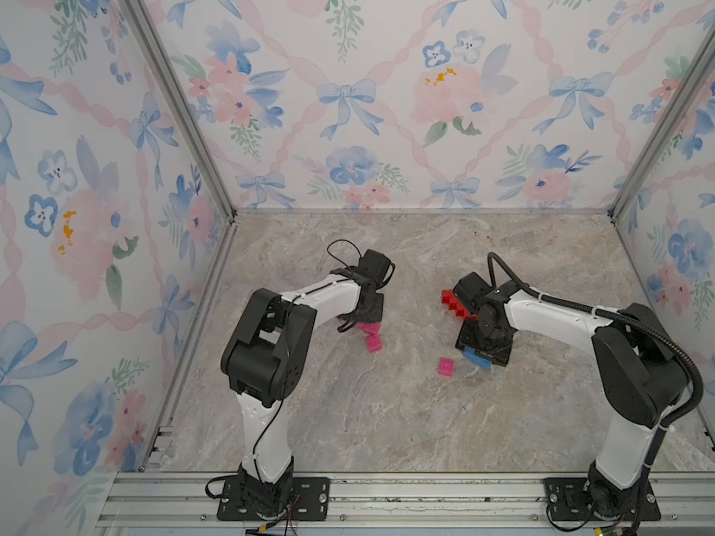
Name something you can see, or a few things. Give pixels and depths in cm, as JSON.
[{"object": "aluminium corner post", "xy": [221, 192], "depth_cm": 118.3}]
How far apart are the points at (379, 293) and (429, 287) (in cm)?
38.6
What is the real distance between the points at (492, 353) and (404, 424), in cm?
23.6
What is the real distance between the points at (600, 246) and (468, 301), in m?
0.575
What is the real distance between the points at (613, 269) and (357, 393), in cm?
75.3
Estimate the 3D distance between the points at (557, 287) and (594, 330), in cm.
56.0
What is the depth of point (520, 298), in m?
0.666
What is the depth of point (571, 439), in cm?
82.9
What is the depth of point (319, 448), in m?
0.819
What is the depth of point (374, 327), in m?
0.979
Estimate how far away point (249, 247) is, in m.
1.144
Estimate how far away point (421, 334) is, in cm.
97.8
